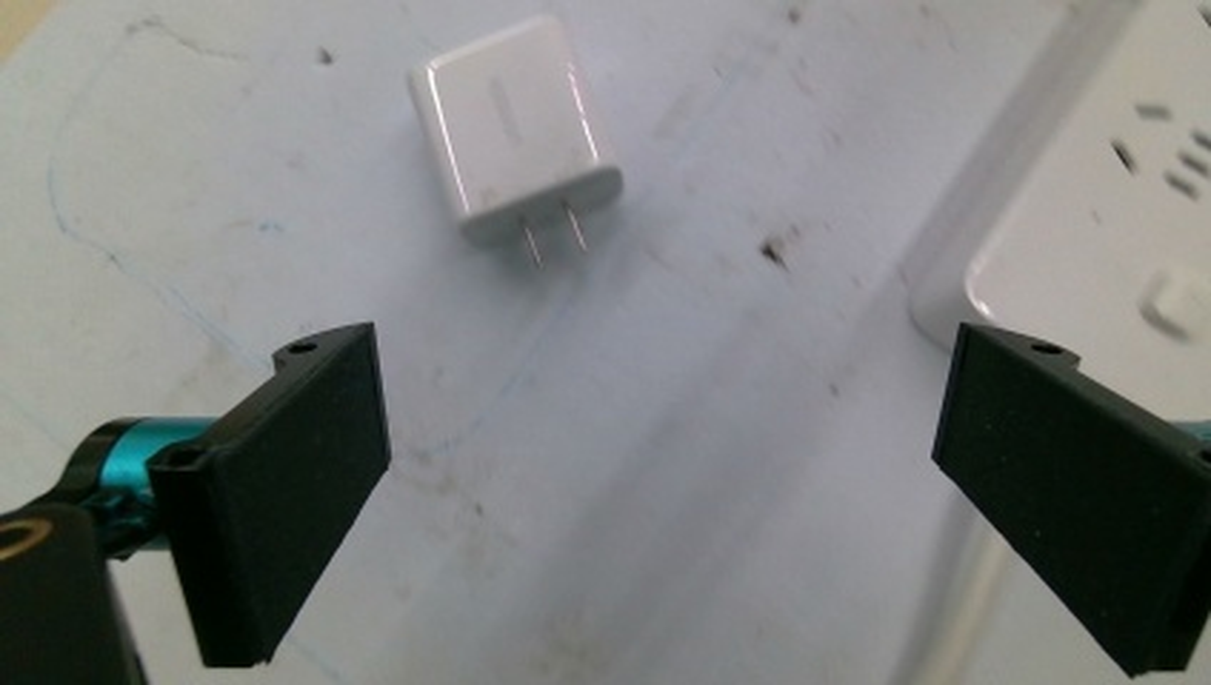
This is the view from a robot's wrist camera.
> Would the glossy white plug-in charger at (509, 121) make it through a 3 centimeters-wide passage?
No.
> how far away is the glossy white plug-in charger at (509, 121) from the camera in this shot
16.0 centimeters.
